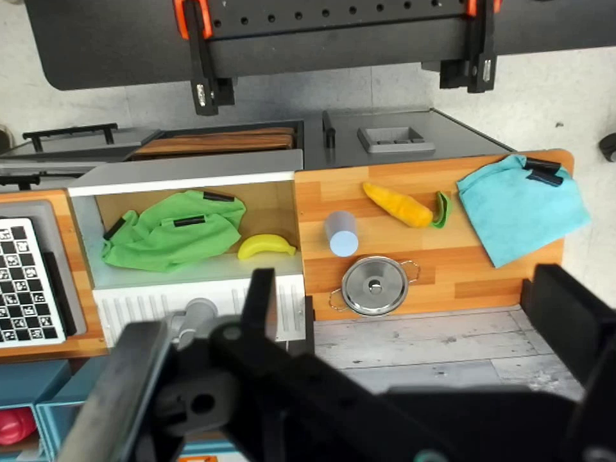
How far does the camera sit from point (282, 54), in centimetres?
47.5 cm
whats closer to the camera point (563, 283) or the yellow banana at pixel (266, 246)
point (563, 283)
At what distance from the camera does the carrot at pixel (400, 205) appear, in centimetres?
65.5 cm
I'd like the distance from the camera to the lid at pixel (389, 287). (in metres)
0.705 m
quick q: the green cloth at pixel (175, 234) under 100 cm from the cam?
yes
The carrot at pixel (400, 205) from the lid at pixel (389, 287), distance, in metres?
0.131 m
